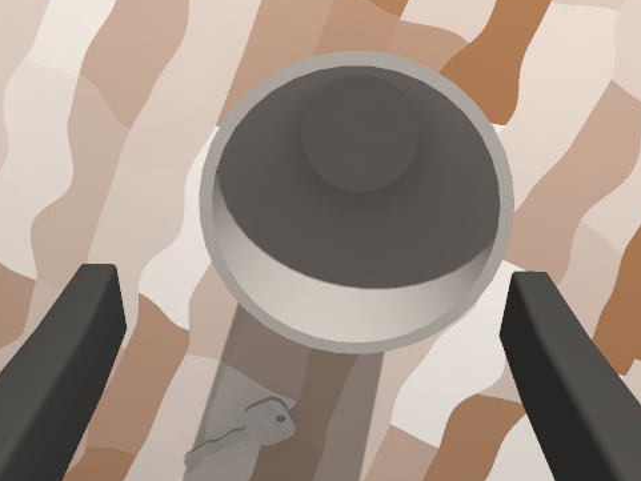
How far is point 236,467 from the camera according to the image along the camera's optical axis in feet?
0.992

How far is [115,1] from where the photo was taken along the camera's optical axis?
24.3 cm

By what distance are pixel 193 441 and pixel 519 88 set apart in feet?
0.652

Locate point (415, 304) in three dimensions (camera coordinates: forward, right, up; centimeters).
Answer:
(16.9, 2.3, -1.6)

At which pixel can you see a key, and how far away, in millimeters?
(255,427), 292 millimeters

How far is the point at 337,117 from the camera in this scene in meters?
0.247

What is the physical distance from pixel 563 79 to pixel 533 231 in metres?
0.056

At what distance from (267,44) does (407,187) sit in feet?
0.235

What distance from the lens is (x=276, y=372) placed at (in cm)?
28.6

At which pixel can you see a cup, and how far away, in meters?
(356, 201), 0.245 meters

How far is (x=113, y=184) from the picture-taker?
26.5cm

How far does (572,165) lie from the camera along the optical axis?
0.822 feet

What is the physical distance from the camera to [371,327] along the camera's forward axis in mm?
166

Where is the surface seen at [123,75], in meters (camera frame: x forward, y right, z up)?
(0.251, -0.073, 0.061)

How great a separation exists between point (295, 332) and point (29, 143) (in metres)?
0.158

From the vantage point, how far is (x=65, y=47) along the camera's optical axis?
250 mm
